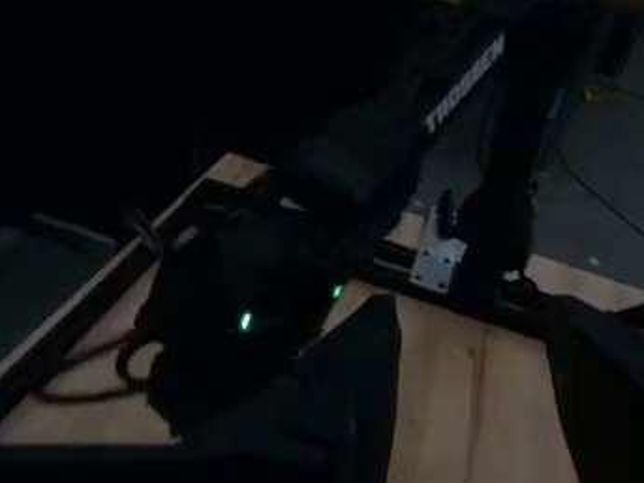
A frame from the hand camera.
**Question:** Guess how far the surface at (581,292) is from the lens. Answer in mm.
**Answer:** 805 mm

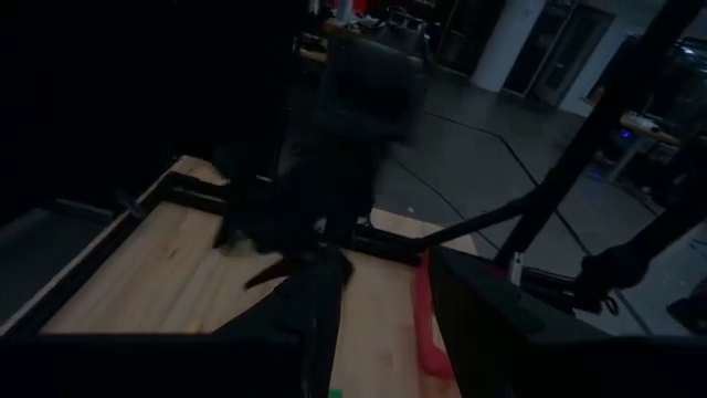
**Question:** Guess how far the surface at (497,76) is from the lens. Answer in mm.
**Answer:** 5729 mm

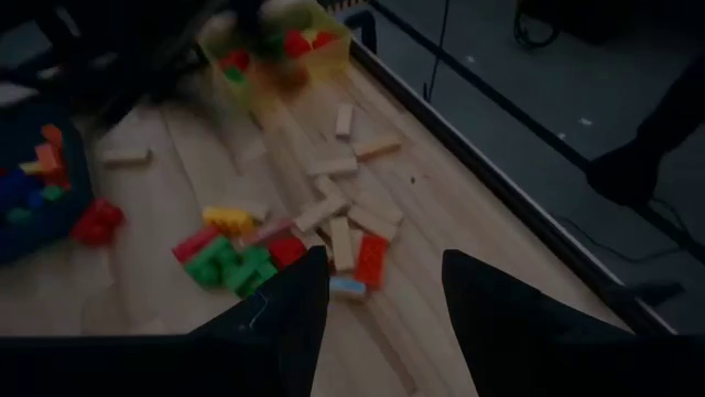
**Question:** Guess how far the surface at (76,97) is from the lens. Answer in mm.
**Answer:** 674 mm

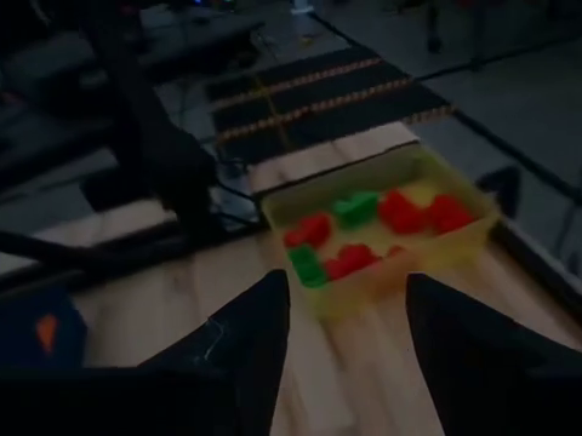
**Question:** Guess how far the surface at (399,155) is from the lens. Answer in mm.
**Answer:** 589 mm

